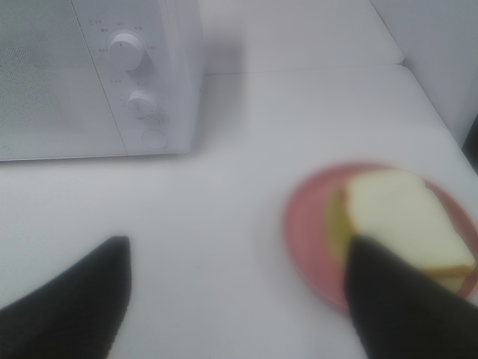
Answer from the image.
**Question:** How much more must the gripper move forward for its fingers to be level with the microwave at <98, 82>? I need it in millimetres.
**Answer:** 375

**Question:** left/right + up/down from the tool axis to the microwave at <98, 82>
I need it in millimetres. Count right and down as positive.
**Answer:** [-167, -1]

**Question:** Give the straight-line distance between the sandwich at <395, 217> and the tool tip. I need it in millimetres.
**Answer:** 323

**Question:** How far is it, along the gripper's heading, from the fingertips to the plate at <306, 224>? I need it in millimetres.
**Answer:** 293

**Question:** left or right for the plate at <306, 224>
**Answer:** right

